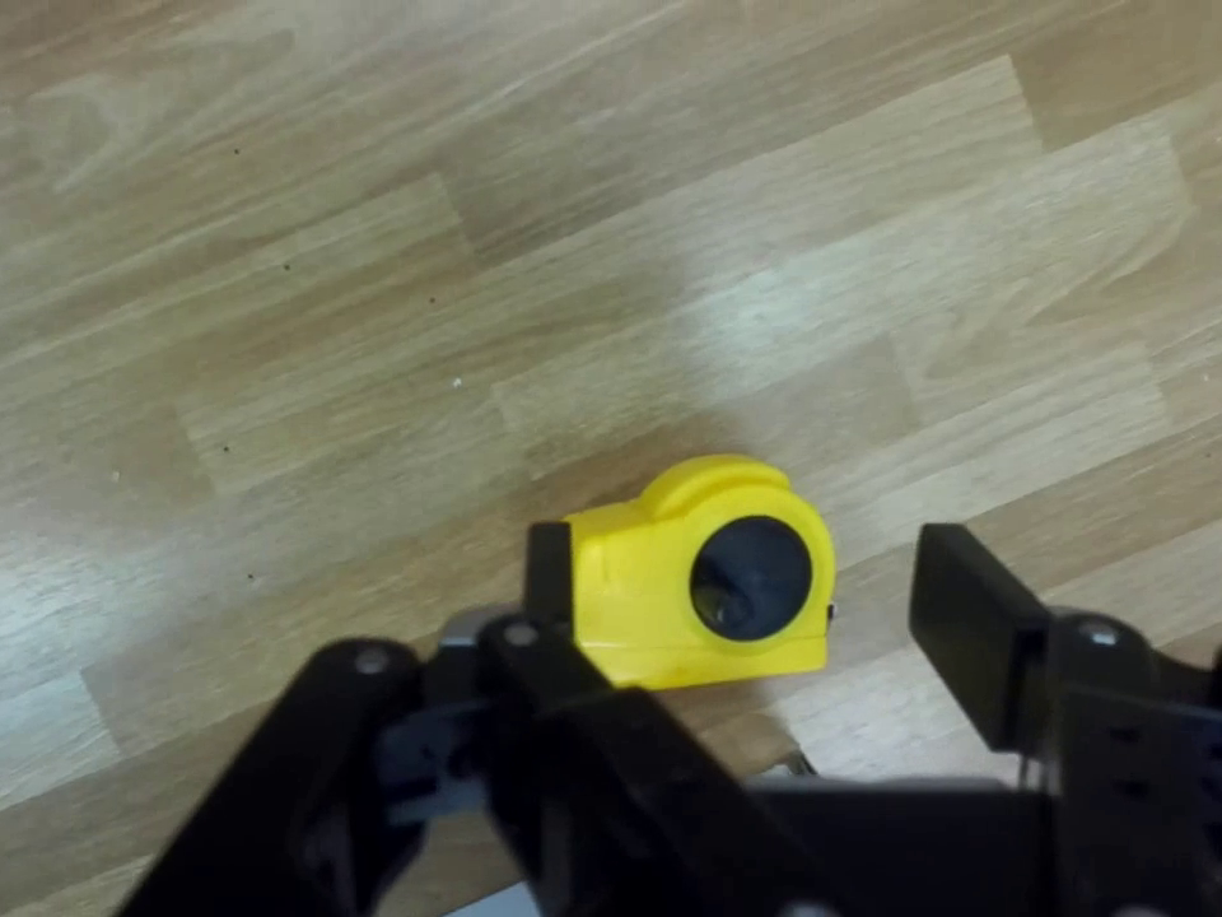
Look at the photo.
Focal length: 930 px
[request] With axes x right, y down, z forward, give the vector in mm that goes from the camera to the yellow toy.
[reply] [24, 19, 188]
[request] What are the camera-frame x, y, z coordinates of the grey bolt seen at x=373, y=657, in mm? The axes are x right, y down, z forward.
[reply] [-25, 24, 114]
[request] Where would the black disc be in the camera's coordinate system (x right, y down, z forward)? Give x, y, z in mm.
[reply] [34, 20, 188]
